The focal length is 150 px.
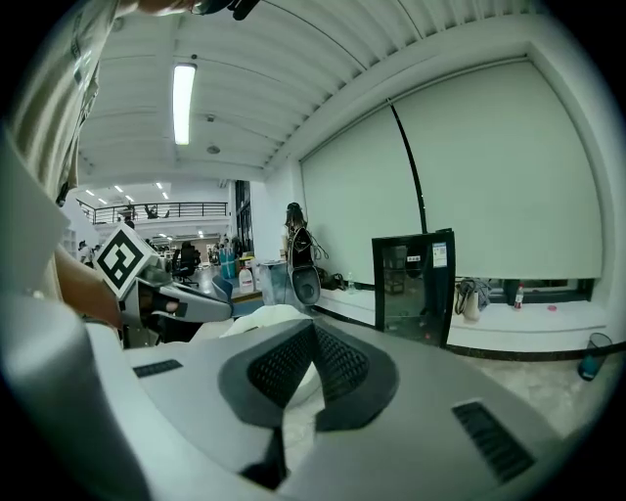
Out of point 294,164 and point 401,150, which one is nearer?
point 401,150

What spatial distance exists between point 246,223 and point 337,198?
4.66m

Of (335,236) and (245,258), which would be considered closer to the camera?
(335,236)

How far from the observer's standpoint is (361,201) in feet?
5.47

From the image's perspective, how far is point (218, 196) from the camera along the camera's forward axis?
620.0cm

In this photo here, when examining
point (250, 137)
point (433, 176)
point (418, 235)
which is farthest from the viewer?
point (250, 137)

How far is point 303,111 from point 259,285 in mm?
3109

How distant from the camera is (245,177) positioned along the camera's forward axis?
299.0cm

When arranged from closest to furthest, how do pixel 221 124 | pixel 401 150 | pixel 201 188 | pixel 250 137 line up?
pixel 401 150 → pixel 221 124 → pixel 250 137 → pixel 201 188

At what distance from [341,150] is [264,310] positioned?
2164 mm

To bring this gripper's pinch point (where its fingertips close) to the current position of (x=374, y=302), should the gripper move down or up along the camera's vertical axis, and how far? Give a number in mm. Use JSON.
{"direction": "down", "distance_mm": 557}

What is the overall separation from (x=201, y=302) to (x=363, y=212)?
1741 millimetres

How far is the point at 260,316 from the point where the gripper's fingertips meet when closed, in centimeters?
143.1

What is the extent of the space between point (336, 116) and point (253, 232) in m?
3.49

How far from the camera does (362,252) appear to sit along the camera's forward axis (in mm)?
1728

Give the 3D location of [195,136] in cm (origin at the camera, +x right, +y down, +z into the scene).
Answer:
(-180.6, -168.5, 157.3)

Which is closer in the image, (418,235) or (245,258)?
(418,235)

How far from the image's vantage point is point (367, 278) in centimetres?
170.2

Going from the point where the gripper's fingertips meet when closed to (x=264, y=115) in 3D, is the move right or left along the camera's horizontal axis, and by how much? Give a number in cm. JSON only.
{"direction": "left", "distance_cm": 67.4}

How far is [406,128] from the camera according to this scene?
3.701 feet

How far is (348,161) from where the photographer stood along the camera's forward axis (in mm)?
1724

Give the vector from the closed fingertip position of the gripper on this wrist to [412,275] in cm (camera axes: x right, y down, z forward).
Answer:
(45.0, 7.6, 47.7)

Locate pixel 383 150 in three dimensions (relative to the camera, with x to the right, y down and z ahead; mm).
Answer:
(771, -1054, 1356)

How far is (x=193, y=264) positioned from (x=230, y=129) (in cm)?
291.2

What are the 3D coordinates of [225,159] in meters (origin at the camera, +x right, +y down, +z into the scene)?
(-1.756, -1.734, 2.451)

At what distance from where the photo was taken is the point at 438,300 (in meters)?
0.54

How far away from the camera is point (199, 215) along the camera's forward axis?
5.84 metres
